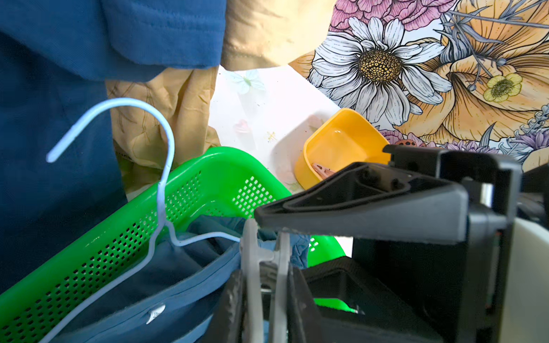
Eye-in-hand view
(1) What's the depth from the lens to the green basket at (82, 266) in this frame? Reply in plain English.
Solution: The camera is 23.0 cm from the green basket at (82, 266).
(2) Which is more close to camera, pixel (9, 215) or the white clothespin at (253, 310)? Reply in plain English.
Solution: The white clothespin at (253, 310) is closer to the camera.
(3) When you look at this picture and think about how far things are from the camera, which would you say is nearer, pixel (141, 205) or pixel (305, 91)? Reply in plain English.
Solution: That would be pixel (141, 205).
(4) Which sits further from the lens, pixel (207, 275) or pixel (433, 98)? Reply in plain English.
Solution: Pixel (433, 98) is farther.
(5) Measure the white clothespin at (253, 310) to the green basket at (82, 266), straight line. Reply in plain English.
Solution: Straight line: 23.6 cm.
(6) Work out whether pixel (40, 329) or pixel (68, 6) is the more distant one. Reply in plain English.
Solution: Pixel (40, 329), I'd say.
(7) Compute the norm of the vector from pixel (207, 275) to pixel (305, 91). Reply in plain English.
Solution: roughly 52.7 cm
